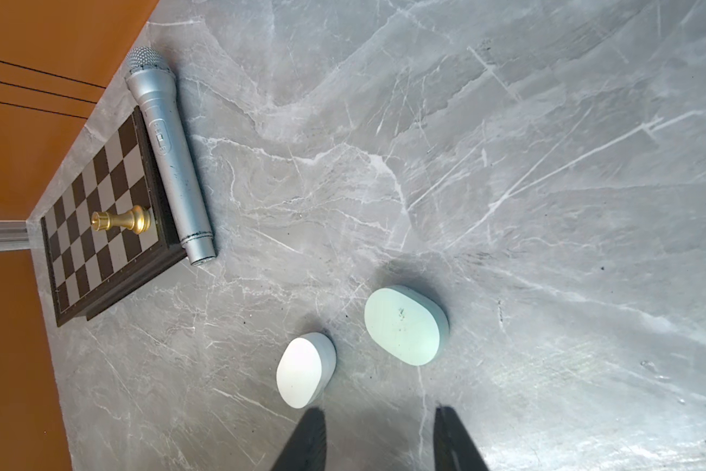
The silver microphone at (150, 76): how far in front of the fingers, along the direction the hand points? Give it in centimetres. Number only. 35.3
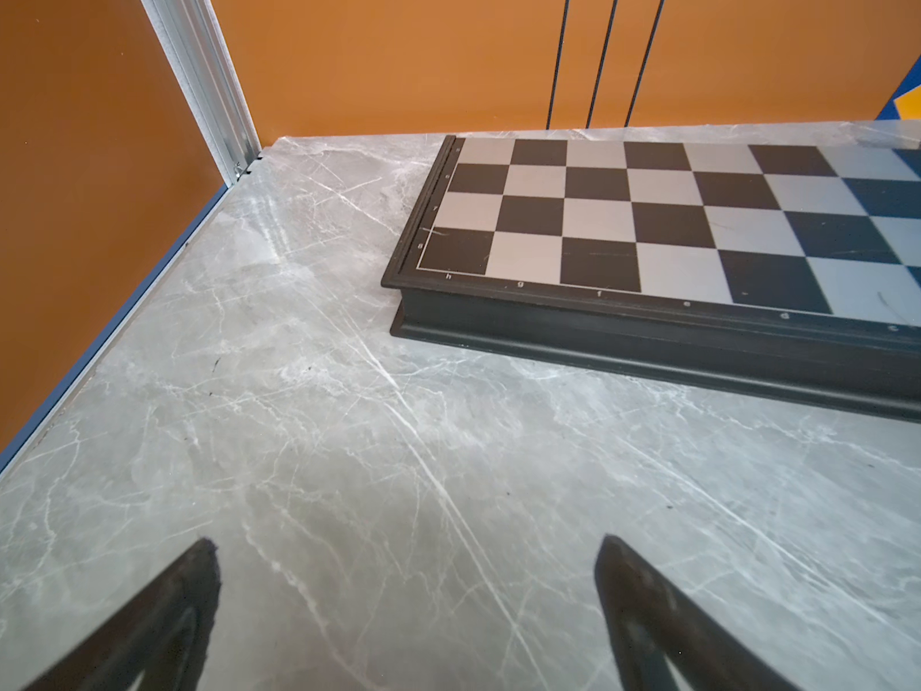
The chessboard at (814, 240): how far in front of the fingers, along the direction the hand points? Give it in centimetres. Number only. 12.1
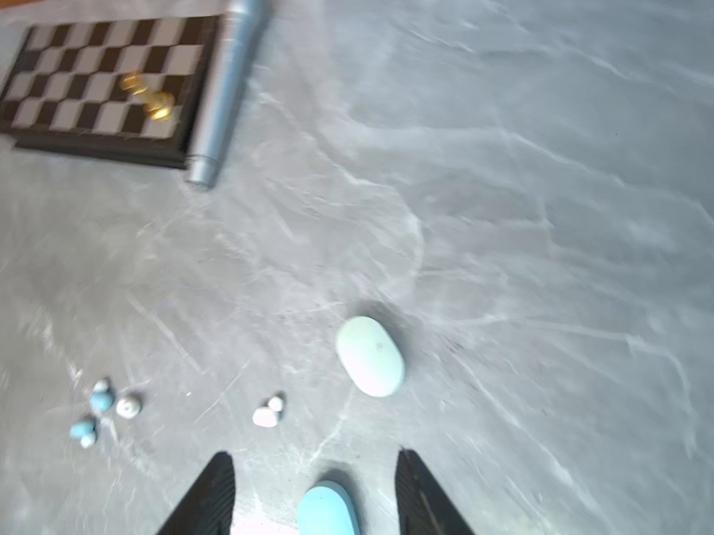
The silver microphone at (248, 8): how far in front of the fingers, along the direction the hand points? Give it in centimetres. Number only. 39.3
